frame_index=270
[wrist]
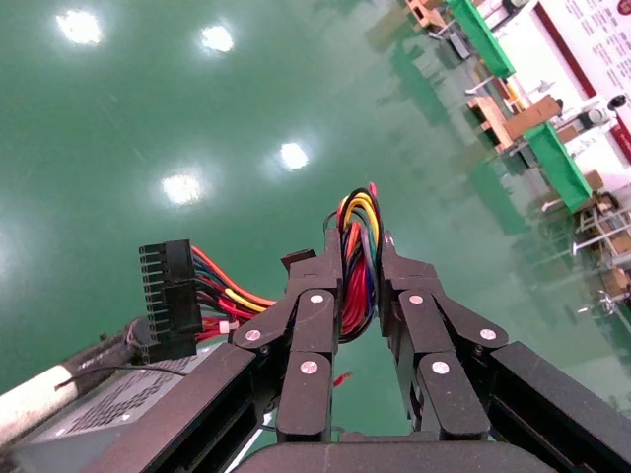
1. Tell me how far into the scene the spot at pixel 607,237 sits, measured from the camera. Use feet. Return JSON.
{"result_ft": 19.9}
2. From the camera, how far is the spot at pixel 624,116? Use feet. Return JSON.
{"result_ft": 19.8}
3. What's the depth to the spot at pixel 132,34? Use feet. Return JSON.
{"result_ft": 5.9}
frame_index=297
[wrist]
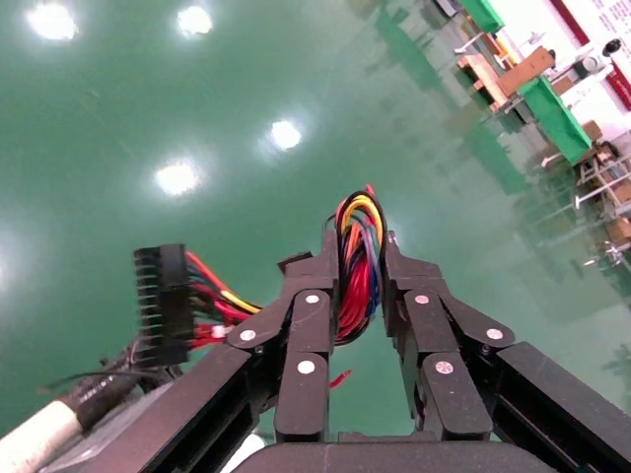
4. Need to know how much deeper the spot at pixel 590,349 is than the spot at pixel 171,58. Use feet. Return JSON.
{"result_ft": 6.4}
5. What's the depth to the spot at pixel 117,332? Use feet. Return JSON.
{"result_ft": 3.9}
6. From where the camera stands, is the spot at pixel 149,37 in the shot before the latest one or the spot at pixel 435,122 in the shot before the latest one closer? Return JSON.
{"result": "spot at pixel 149,37 in the shot before the latest one"}
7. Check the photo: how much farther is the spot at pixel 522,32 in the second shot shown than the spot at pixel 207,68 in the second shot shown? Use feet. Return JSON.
{"result_ft": 13.6}
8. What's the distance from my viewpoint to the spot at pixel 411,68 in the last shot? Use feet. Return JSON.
{"result_ft": 13.0}
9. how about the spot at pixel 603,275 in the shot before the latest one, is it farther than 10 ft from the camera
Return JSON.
{"result": true}
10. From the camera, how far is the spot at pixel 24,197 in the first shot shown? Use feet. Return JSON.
{"result_ft": 4.0}
